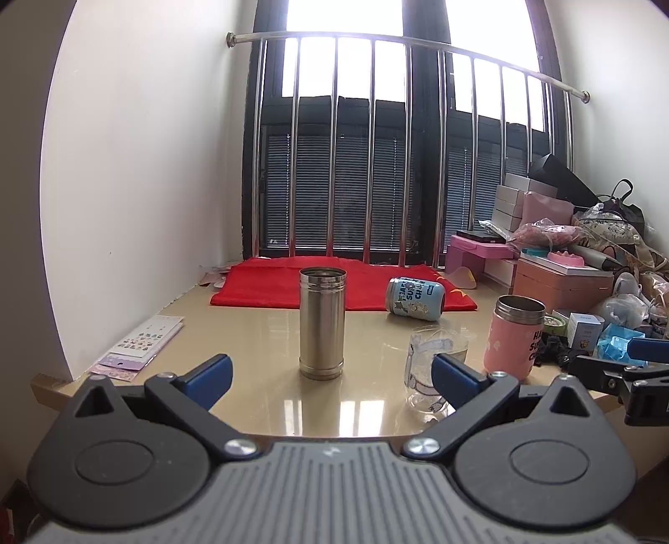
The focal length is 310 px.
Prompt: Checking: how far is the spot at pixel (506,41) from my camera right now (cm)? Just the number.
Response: 97.6

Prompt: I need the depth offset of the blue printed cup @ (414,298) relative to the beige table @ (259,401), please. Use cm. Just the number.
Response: 25.2

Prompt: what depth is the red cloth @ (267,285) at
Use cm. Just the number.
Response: 79.8

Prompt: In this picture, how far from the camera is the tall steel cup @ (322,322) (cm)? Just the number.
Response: 40.6

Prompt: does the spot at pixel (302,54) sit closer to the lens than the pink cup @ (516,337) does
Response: No.

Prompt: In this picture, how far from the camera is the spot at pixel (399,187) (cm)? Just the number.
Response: 108.4

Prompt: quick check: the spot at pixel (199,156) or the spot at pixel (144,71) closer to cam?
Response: spot at pixel (144,71)

